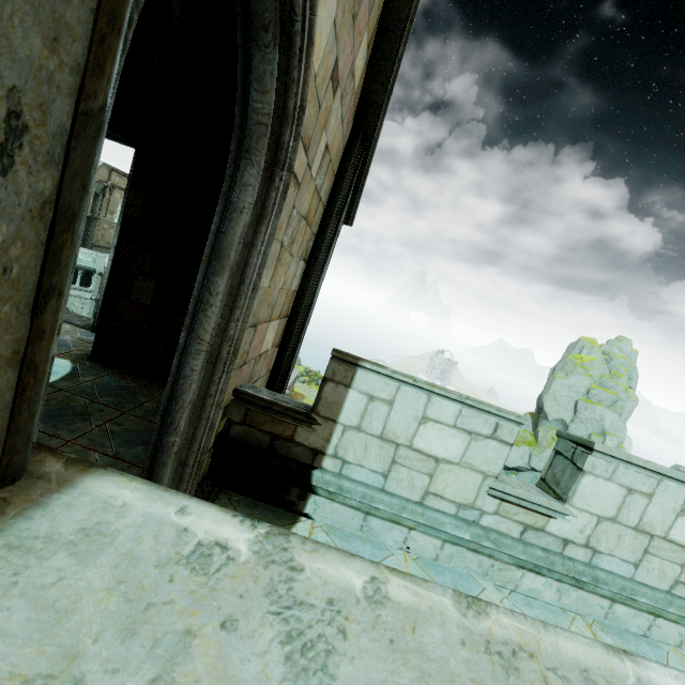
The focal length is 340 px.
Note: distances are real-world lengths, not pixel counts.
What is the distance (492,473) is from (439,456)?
0.62 meters

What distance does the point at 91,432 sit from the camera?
411cm

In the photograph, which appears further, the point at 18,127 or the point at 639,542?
the point at 639,542

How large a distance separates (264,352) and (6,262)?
4214mm

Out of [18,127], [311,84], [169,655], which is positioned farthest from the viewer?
[311,84]

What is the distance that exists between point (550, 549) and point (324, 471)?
2721 millimetres

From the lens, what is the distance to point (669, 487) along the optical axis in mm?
3734

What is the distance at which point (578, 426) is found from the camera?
3619 cm

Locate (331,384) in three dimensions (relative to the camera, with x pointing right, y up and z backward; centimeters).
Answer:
(-12, -46, -374)

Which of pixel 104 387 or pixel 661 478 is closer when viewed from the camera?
pixel 661 478

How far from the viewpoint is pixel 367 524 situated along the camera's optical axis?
396 centimetres

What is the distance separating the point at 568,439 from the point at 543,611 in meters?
1.94

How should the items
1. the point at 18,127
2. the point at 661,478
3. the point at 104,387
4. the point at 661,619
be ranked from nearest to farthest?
1. the point at 18,127
2. the point at 661,478
3. the point at 661,619
4. the point at 104,387

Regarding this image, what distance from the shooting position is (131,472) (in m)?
3.71

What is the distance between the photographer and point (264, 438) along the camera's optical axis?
385cm

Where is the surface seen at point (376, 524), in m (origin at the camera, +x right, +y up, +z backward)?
(0.39, -2.10, -3.95)

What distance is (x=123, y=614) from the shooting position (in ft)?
2.04

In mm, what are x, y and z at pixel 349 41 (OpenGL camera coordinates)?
(70, 3046, -3463)

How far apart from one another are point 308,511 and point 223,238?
10.1ft

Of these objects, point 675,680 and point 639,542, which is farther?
point 639,542

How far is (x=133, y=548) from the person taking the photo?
0.73 m

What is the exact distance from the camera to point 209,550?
0.78 metres

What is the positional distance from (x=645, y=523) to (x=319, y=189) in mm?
5499
